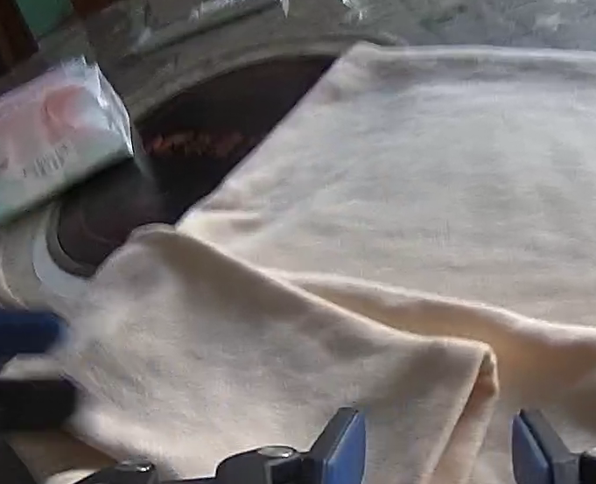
Query: What's the depth to the shirt at pixel column 525, row 204?
Result: ~25.6 cm
Query: What's the depth to the sleeve at pixel column 350, row 361?
Result: ~19.1 cm
Query: What's the depth to pixel column 305, row 43?
Result: ~50.0 cm
Query: What's the depth to pixel column 288, row 170?
Result: ~34.8 cm
Query: What's the depth to pixel column 213, row 51?
Result: ~56.4 cm
Query: What's the depth to pixel column 108, row 391?
Result: ~22.8 cm
Query: depth check: pixel column 551, row 195 vs pixel column 473, row 62, which is farther
Result: pixel column 473, row 62
